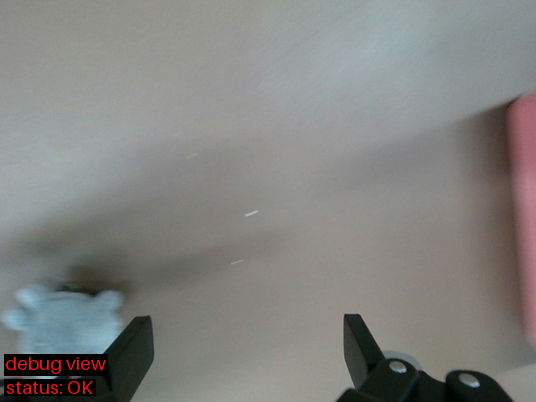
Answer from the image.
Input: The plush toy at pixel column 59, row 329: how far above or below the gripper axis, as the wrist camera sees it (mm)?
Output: down: 92 millimetres
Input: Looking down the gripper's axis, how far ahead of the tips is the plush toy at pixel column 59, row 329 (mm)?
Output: 162 millimetres
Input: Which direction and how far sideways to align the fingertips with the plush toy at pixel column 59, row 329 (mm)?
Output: left: 207 millimetres
